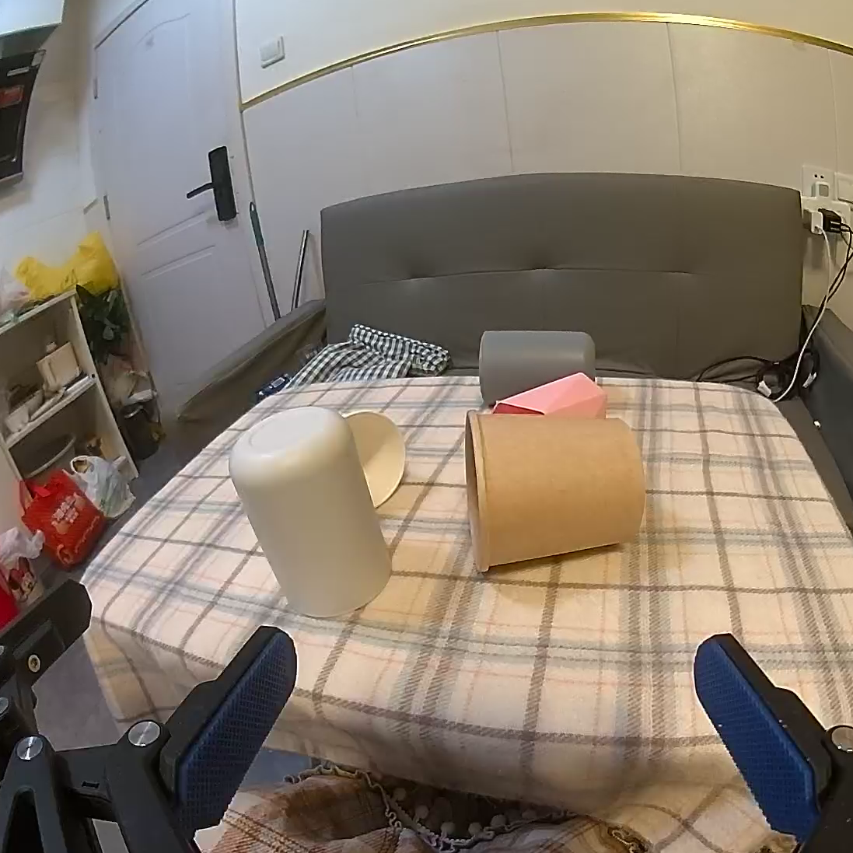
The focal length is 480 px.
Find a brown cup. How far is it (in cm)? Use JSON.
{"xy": [551, 486], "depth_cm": 23.1}
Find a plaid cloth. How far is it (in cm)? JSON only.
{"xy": [538, 683], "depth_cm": 20.8}
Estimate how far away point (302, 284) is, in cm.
121.0
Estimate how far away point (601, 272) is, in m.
0.910
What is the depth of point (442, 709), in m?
0.200
